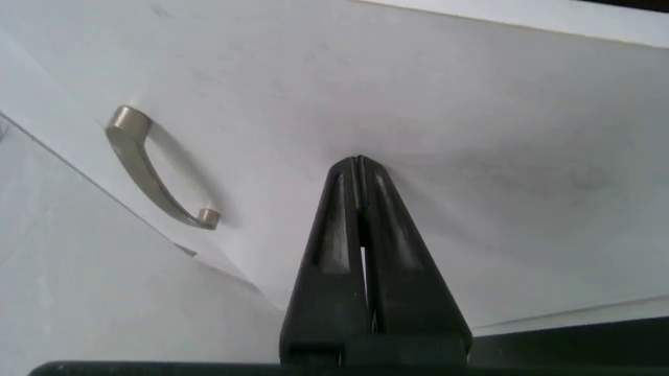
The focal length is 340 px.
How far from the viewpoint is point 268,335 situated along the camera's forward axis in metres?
0.791

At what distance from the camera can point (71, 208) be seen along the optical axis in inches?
37.15

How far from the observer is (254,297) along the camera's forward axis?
32.99 inches

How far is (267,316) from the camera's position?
0.822 metres
